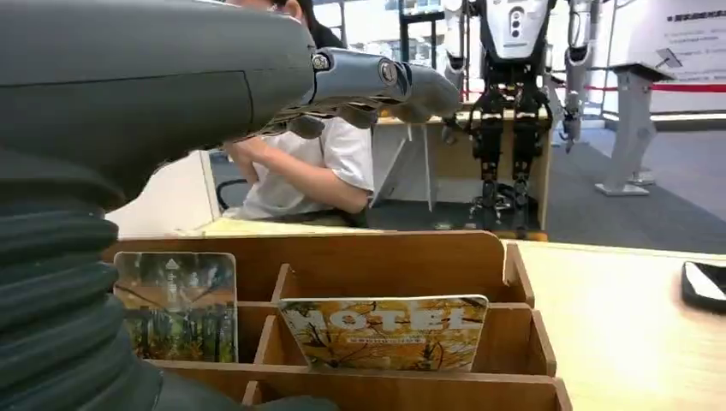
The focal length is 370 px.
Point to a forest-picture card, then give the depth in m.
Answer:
(175, 305), 0.137 m

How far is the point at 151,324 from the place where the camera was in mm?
138

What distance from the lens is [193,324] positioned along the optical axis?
0.447 feet

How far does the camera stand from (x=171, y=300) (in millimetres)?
138

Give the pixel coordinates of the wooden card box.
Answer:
(454,265)

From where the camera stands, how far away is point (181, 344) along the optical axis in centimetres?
13.7

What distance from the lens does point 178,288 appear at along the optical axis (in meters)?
0.137

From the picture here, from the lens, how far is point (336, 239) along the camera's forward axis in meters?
0.160
